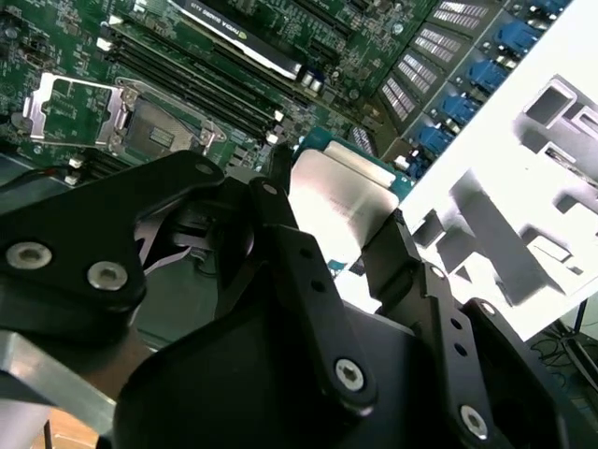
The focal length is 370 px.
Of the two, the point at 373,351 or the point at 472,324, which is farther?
the point at 472,324

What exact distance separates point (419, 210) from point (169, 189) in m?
0.142

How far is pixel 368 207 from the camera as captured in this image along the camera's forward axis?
146 mm

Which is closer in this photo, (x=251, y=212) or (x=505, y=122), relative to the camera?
(x=251, y=212)

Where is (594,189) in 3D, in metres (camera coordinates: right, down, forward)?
(0.299, -0.033, 0.367)

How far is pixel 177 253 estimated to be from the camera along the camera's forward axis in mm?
106

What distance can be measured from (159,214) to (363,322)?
0.056m

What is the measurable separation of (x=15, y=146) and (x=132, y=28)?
0.175 metres

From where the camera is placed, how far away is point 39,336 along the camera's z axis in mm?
61

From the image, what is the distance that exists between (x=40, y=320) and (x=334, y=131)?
0.975 feet

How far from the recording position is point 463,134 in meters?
0.174

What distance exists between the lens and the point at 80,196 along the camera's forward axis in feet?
0.260

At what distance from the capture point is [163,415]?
5.2 cm

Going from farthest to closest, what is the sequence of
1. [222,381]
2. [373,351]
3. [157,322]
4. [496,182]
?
[496,182] → [157,322] → [373,351] → [222,381]

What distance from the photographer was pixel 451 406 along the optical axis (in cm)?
6.8

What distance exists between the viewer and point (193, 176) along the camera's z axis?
0.341 feet

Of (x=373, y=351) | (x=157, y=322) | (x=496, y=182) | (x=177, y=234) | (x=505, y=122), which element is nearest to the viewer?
(x=373, y=351)

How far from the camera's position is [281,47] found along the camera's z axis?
11.49 inches

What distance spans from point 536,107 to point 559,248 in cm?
17.7

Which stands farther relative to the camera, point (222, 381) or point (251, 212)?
point (251, 212)

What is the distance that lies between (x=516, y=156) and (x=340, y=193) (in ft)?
0.944

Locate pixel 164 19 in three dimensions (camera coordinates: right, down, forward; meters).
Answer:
(-0.103, -0.158, 0.285)

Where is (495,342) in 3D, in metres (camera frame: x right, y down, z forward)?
(0.055, 0.033, 0.101)
